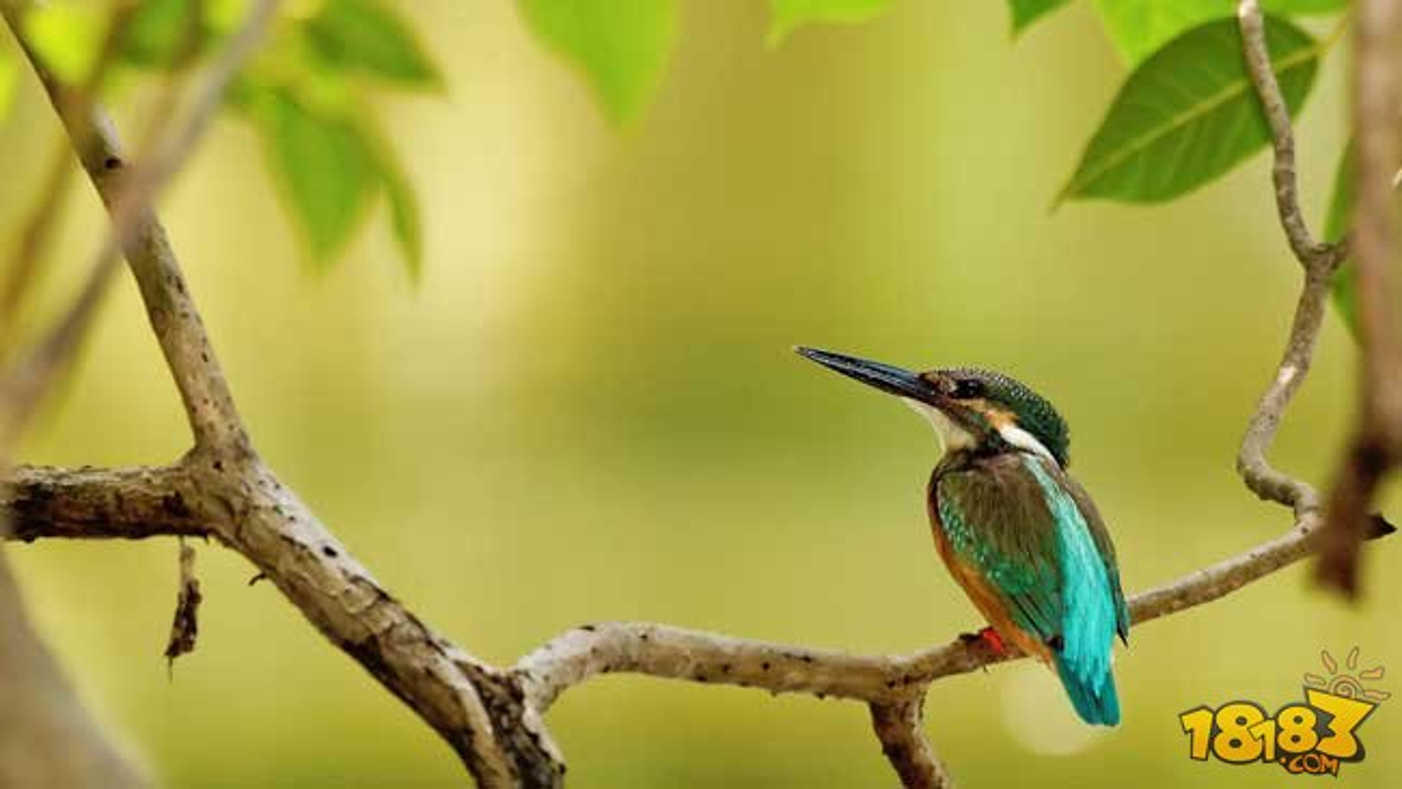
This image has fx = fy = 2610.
Tell me the distance between the camera and the green leaf @ (1189, 115). -> 698 millimeters
Would the spot at (356, 188) be more than 2000 millimeters from the camera in this shot? -> No
depth from camera for the spot at (1183, 98) -> 694 millimeters
what is distance of the spot at (1211, 67) to the camera -> 689 millimeters
Give me the direct distance from the spot at (1142, 1) to the green leaf @ (1189, 115). -> 33 millimeters
So how far away from us is the spot at (1142, 1) in this picture? -> 690 millimeters
how far apart the spot at (1183, 98) and the spot at (1211, 67) -> 11 millimeters
